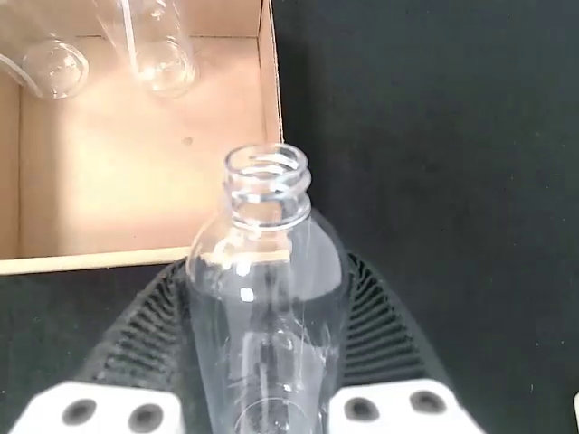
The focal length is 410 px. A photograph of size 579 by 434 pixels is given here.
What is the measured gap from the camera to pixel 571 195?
28.1 centimetres

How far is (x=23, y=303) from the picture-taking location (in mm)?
236

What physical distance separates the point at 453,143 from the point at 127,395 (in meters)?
0.26

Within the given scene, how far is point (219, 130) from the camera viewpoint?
0.26 metres

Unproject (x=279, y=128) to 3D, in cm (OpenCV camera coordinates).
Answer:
(-0.3, -4.4, 21.5)

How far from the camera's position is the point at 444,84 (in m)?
0.28

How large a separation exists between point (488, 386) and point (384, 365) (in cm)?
21.4

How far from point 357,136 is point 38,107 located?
0.20 metres

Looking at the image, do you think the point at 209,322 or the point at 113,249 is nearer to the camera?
the point at 209,322

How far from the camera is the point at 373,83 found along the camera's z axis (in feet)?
0.91

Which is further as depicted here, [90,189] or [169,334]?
[90,189]

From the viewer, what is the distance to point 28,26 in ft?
0.78

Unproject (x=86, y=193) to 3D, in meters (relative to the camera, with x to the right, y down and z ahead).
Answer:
(-0.119, -0.012, 0.247)

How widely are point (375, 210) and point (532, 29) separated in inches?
7.11

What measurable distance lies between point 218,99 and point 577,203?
0.25 meters

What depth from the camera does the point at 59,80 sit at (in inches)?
9.98

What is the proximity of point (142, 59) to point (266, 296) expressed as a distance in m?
0.21

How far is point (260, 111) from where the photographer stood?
0.27 meters

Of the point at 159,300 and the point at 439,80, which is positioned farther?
the point at 439,80

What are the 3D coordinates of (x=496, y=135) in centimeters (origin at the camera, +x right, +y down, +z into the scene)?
(14.4, -5.3, 28.1)

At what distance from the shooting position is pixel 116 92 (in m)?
0.26
